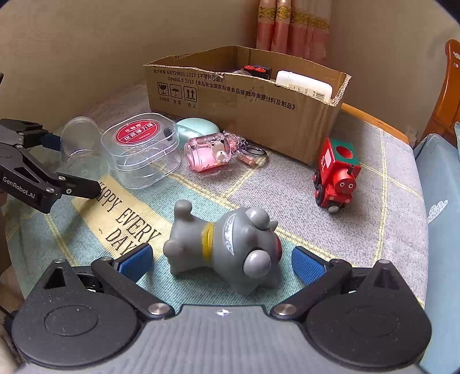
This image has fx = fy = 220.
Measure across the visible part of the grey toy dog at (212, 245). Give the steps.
Actual span ≈ 6.5 cm
Edge pixels: (169, 239), (281, 255)
Apparent span = √((281 - 169)² + (255 - 239)²) = 113 px
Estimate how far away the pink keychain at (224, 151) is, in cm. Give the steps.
Actual span ≈ 3.0 cm
Edge pixels: (223, 132), (226, 163)
Apparent span = √((226 - 223)² + (163 - 132)²) = 31 px
Distance from the camera = focal length · actual span / apparent span = 220 · 3.0 / 31 = 21.3 cm
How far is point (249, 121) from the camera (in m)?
0.22
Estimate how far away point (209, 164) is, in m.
0.20
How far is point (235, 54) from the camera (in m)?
0.40
